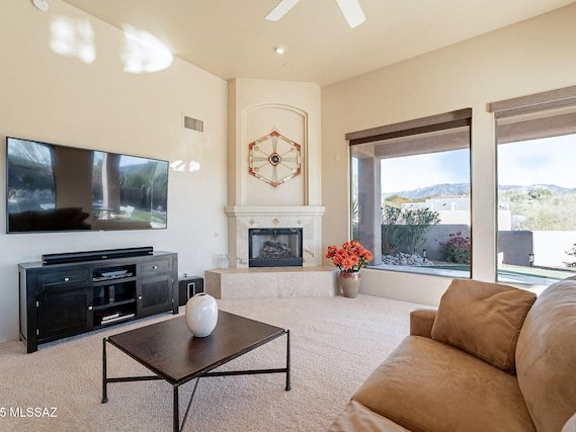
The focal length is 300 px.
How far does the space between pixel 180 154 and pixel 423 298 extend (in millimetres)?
3866

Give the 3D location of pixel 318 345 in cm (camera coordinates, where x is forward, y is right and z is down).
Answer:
(270, 27, 116)

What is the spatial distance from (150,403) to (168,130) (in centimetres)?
330

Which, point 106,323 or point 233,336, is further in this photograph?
point 106,323

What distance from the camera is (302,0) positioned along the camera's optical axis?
3.06 metres

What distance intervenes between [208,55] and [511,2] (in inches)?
140

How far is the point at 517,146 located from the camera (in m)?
3.49

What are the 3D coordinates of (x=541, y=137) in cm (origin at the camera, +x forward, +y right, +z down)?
(336, 286, -89)

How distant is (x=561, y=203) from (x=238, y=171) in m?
4.12

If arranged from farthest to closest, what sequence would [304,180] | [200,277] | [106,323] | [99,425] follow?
1. [304,180]
2. [200,277]
3. [106,323]
4. [99,425]

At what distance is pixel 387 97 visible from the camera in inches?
171

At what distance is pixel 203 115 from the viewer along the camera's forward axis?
4.56 metres

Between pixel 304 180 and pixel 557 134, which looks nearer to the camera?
pixel 557 134

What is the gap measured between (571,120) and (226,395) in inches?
167

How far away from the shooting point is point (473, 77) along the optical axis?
365 centimetres

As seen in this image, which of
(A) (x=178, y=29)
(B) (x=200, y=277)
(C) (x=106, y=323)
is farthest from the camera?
(B) (x=200, y=277)

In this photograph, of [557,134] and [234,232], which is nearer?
[557,134]

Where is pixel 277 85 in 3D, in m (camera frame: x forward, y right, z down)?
(4.87, -0.16, -2.11)

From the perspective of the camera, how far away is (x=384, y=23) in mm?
3403

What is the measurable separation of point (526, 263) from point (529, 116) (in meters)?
1.69

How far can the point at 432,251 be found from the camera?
414 cm

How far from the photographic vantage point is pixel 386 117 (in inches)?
172

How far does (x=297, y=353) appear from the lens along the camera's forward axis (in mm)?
2540
